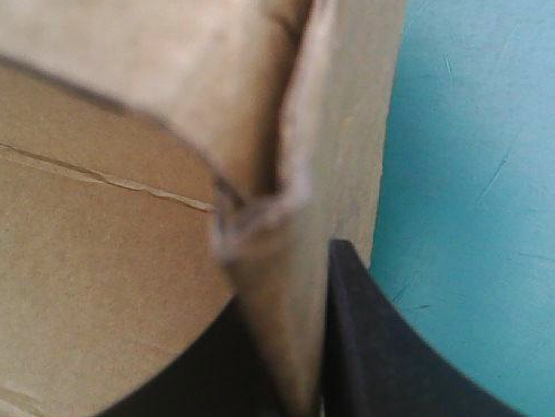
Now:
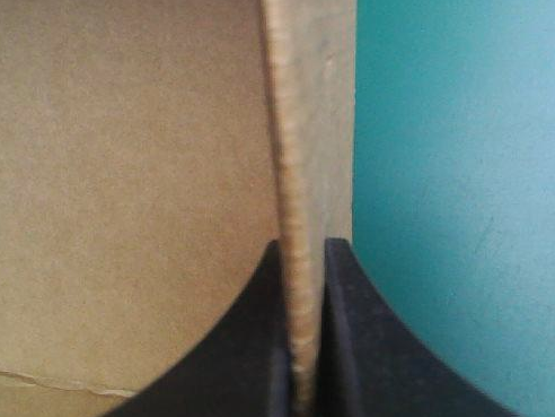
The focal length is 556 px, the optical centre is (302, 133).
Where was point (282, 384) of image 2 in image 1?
on the gripper
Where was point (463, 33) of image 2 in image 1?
out of view
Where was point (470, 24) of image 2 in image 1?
out of view
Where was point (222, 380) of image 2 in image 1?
on the gripper
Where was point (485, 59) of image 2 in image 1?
out of view
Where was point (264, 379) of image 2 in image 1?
on the gripper
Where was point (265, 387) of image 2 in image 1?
on the gripper
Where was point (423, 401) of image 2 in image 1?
on the gripper
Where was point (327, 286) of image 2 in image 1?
on the gripper
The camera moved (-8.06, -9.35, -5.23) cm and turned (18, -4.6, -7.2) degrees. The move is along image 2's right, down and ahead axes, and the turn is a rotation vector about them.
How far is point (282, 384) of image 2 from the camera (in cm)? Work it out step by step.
In image 1: it moves with the camera, so can't triangulate
Depth ~ 7.1 cm
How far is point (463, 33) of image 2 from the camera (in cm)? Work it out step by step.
In image 1: out of view, so can't triangulate
Depth ~ 42.1 cm
